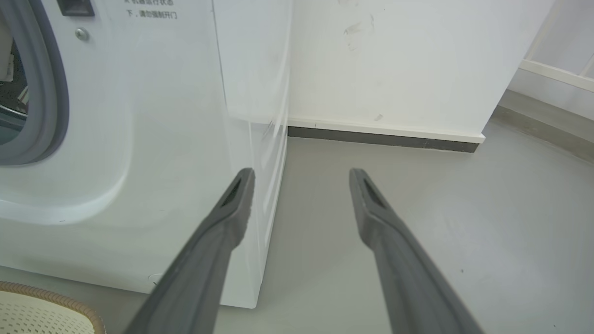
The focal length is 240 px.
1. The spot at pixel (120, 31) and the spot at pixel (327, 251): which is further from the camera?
the spot at pixel (327, 251)
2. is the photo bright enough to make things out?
yes, it's brightly and evenly lit.
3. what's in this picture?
a white front-loading washing machine stands on a plain grey floor by a white panel, with part of a woven-looking basket in the bottom left corner and two dark gripper fingers reaching in from the bottom.
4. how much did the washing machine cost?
i can't tell its price from a photo.
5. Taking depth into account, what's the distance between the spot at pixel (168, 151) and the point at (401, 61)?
about 694 mm
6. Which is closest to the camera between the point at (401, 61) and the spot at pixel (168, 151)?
the spot at pixel (168, 151)
